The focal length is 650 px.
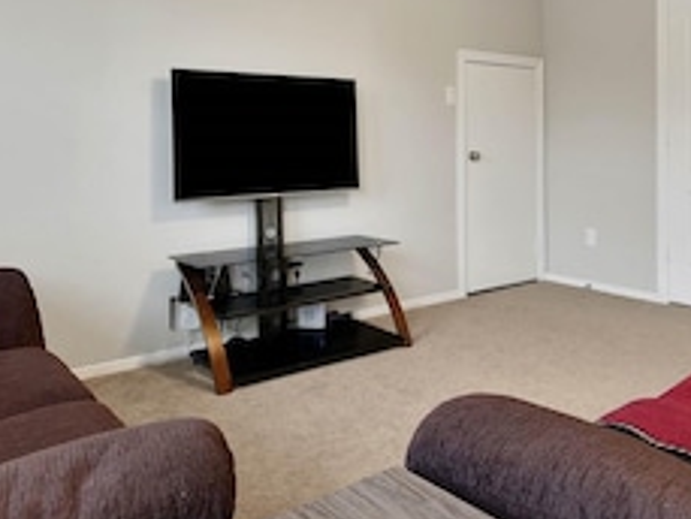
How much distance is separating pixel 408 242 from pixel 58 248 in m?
2.04

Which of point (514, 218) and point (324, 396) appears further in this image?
point (514, 218)

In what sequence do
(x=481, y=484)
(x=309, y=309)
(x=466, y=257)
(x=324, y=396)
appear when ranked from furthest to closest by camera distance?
(x=466, y=257) → (x=309, y=309) → (x=324, y=396) → (x=481, y=484)

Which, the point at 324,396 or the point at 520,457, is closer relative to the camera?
the point at 520,457

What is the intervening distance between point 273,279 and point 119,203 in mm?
841

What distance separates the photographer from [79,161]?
3.04 metres

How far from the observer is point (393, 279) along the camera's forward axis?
4189 millimetres

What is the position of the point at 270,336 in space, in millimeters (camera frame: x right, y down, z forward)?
(-381, 343, 3616)

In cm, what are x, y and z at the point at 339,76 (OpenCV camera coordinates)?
(-3, -111, 371)

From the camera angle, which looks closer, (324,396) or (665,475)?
(665,475)

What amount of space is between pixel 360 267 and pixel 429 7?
1.72 metres

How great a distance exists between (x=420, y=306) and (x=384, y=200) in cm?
75

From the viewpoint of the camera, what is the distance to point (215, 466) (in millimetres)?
984

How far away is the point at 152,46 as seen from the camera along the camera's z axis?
3097 mm

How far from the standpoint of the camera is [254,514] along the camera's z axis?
2.14 metres

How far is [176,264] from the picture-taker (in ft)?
10.6

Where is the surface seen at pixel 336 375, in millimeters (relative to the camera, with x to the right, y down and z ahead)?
(-28, 483, 3212)

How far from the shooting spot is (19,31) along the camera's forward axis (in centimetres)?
278

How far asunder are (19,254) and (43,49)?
0.90m

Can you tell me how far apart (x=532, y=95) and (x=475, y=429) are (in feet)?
13.3

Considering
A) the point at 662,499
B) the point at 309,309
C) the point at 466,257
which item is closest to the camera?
the point at 662,499

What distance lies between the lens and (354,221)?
395cm

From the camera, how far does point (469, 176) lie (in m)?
4.40
